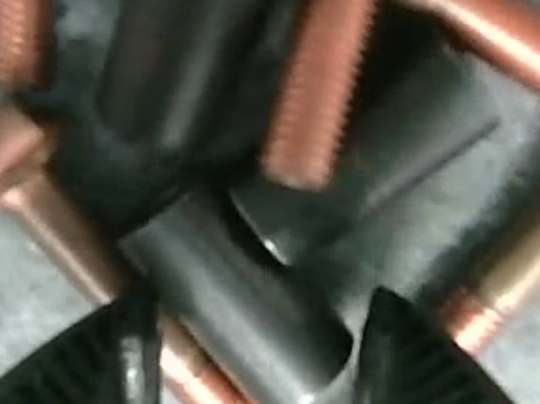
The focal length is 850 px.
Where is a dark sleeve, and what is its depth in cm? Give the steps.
Location: (238, 314)
Endpoints: (163, 210), (322, 388)
Size in the image = √((322 - 163)² + (388 - 210)²) = 239 px
Actual size ≈ 3.3 cm
Distance = focal length × actual size / size in the image = 850 × 3.3 / 239 = 11.7 cm
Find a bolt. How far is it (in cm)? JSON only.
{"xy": [68, 226], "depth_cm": 11.6}
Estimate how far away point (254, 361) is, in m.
0.114
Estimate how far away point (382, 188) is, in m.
0.105
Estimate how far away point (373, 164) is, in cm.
10.4
